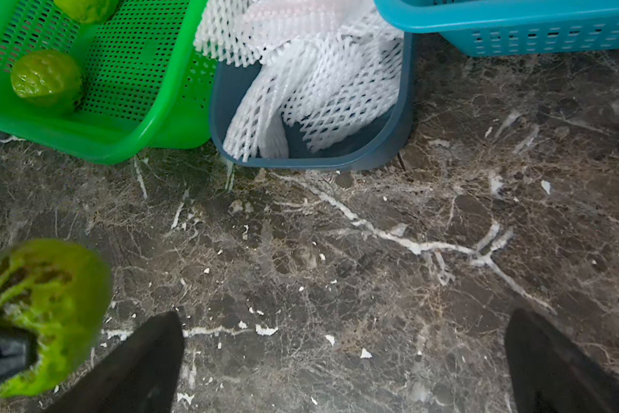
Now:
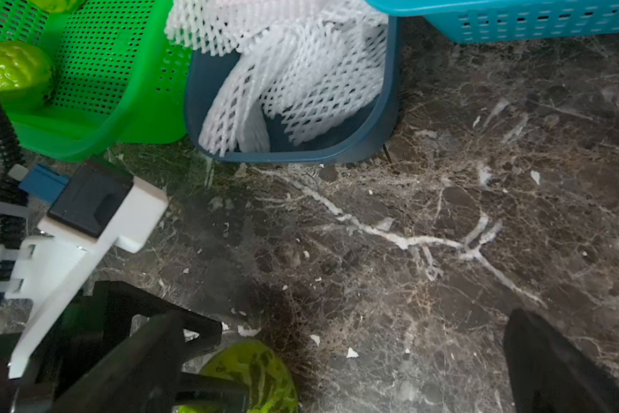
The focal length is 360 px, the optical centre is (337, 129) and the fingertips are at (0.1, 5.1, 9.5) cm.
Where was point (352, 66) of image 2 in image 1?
[368, 77]
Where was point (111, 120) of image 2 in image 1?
[142, 125]
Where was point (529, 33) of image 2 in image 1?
[540, 48]
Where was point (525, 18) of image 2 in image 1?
[536, 34]
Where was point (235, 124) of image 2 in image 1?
[257, 131]
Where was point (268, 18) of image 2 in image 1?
[290, 32]
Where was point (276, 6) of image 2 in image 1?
[298, 21]
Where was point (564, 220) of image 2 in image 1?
[573, 229]
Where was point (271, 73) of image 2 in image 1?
[291, 84]
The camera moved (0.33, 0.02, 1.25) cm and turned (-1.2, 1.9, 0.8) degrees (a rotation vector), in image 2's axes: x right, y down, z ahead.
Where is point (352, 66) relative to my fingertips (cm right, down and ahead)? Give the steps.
In image 1: (368, 77)
Lens distortion: small
Corrected for the turn = (368, 77) rotated by (1.2, -1.9, -0.8) degrees = (355, 69)
Disparity in x = 355 − 352 = 3 px, too small to triangulate
Depth ≈ 24.1 cm
Right of the camera ≈ 1.0 cm
Down from the camera ≈ -3.9 cm
Offset = (right, down, depth) − fingertips = (1.0, -3.9, 24.1) − (0.1, 5.1, 9.5) = (0.9, -9.0, 14.6) cm
Between the fingers? no
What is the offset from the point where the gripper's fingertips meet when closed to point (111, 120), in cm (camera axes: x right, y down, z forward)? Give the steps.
In image 1: (142, 125)
Lens distortion: small
Corrected for the turn = (142, 125) rotated by (1.2, -1.9, -0.8) degrees = (126, 120)
Disparity in x = 126 − 111 = 15 px
Pixels from centre = 126 − 337 = -211 px
Depth = (focal length × move right − pixels from centre × move ahead) ÷ disparity = (360 × 0.33 − (-211) × 1.25) ÷ 15 = (118.8 − (-263.75)) ÷ 15 = 382.55 ÷ 15 = 25.5 cm
Right of the camera = (x − centre x) × depth ÷ focal length = (111 − 337) × 25.5 ÷ 360 = -16.0 cm
Down from the camera = (y − centre y) × depth ÷ focal length = (120 − 129) × 25.5 ÷ 360 = -0.6 cm
Offset = (right, down, depth) − fingertips = (-16.0, -0.6, 25.5) − (0.1, 5.1, 9.5) = (-16.1, -5.7, 16.0) cm
Between the fingers? no
